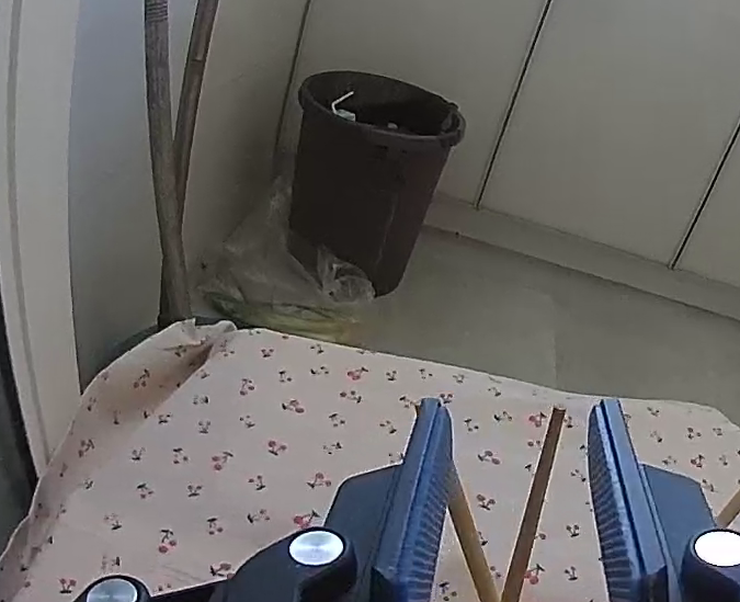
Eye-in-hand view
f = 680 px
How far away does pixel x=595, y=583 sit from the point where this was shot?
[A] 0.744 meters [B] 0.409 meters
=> B
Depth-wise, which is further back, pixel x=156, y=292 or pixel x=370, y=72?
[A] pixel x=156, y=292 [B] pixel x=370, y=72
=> B
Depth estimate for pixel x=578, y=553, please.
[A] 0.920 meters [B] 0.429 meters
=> B
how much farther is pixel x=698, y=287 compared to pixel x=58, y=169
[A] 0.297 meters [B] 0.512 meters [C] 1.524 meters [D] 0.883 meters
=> D
